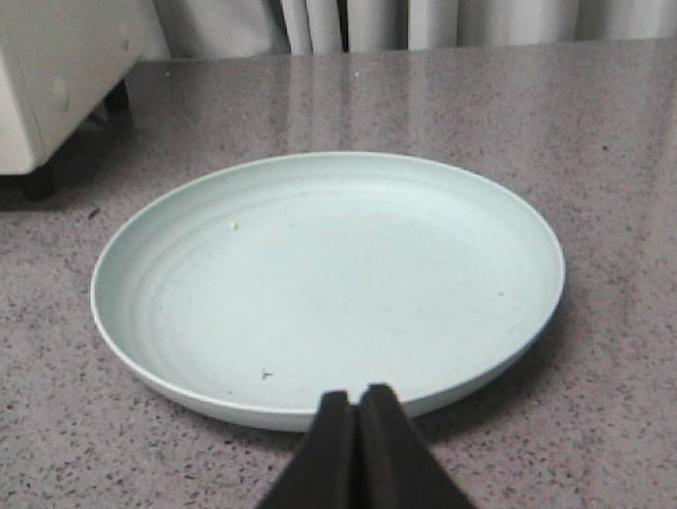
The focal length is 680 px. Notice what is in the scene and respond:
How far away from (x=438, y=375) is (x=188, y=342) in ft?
0.341

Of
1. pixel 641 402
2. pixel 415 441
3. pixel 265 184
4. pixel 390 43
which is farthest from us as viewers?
pixel 390 43

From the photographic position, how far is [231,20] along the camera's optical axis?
2.159 feet

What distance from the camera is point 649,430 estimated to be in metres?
0.237

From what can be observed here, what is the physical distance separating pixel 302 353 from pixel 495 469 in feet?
0.292

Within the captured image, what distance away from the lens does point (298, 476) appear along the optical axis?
0.085m

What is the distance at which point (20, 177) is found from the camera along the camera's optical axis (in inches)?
17.14

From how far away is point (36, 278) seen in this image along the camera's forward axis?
33.9cm

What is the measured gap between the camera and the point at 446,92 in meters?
0.538

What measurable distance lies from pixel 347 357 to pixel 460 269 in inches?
3.10

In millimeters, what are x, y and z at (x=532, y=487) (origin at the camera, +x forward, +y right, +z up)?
(220, 63, -75)

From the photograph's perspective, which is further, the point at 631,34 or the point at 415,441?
the point at 631,34

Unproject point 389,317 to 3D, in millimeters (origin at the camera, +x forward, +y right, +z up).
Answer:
(292, 22, -27)

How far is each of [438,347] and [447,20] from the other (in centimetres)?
44.4

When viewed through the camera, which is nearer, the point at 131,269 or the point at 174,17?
the point at 131,269

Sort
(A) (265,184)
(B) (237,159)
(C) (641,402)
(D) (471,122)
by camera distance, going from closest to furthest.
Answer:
1. (C) (641,402)
2. (A) (265,184)
3. (B) (237,159)
4. (D) (471,122)

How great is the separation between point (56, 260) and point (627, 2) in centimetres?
56.8

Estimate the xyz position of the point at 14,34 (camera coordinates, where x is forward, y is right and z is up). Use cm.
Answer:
(35.0, -16.1, 11.0)

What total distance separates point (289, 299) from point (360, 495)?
221 millimetres

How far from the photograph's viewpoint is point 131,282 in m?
0.308

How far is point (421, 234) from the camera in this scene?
34.8 cm

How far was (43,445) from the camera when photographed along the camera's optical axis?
247 millimetres

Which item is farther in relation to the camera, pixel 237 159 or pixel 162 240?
pixel 237 159
